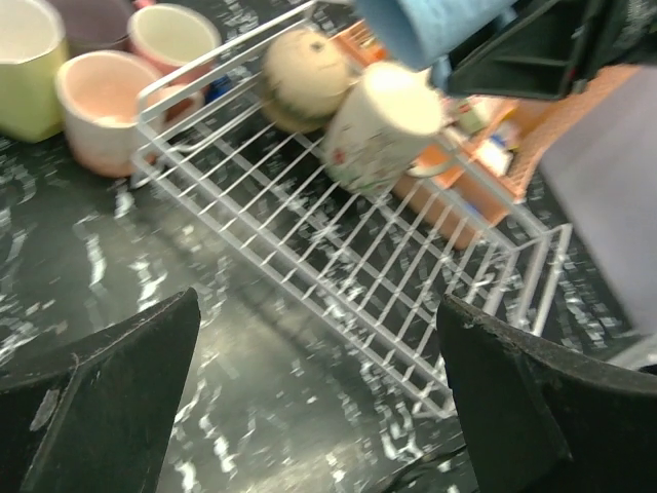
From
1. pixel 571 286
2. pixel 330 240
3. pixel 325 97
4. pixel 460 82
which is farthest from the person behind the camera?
pixel 571 286

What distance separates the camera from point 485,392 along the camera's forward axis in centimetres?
10.3

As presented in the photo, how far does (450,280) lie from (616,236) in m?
0.387

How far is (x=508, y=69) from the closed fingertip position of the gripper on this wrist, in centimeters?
22.4

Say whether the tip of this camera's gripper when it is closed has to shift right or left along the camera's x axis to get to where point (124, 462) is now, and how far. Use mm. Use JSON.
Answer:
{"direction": "left", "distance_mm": 45}

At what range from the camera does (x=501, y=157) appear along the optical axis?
2.117 feet

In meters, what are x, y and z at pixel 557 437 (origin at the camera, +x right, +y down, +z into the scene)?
(0.042, 0.034, 0.071)

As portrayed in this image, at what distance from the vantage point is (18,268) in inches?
13.74

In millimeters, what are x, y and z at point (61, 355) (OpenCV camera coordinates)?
(-57, 23, 87)

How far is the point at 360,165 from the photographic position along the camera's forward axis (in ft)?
1.440

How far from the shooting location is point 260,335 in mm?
411

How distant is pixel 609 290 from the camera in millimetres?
686

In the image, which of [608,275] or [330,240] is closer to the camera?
[330,240]

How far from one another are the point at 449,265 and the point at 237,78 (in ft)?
1.258

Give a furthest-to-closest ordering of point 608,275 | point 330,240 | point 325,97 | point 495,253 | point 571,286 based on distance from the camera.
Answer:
point 608,275 → point 571,286 → point 495,253 → point 330,240 → point 325,97

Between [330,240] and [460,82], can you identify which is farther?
[330,240]

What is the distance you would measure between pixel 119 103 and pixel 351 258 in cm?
30.1

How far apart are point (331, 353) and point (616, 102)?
646 millimetres

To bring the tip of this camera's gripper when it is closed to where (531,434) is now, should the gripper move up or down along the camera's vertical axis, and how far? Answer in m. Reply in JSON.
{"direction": "down", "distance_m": 0.019}

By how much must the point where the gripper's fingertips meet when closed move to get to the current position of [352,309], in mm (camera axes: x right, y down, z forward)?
(29, 33, 195)

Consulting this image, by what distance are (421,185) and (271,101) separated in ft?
0.746

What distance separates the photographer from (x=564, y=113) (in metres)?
0.620

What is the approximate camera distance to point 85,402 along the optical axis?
0.258 feet

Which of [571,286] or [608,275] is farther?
[608,275]

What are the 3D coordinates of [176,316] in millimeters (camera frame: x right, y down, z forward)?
(-46, 21, 126)

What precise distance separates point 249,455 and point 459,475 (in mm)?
236

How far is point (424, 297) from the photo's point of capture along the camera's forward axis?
517 millimetres
